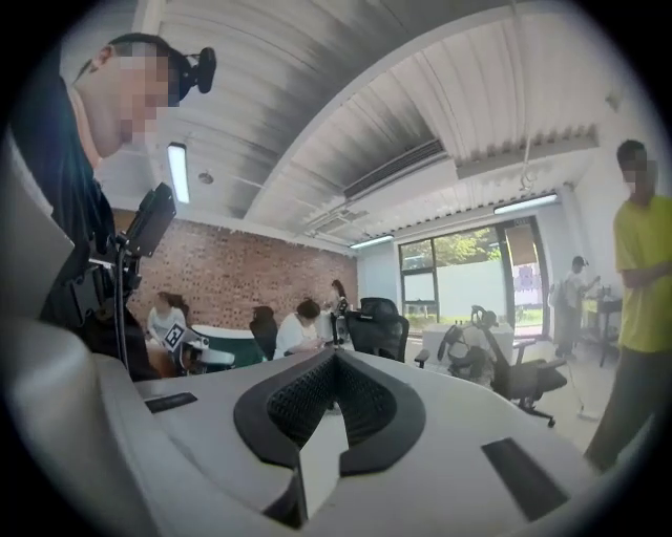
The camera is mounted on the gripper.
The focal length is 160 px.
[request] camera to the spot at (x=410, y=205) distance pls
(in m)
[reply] The camera is 4.05 m from the spot at (x=410, y=205).
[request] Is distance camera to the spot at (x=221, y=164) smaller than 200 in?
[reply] Yes.
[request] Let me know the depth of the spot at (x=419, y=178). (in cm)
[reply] It's 238 cm away.
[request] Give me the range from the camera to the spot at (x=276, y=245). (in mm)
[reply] About 4883 mm.
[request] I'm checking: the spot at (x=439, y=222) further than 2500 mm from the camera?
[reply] Yes.
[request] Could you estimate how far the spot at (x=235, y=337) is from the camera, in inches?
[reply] Looks like 114 in.
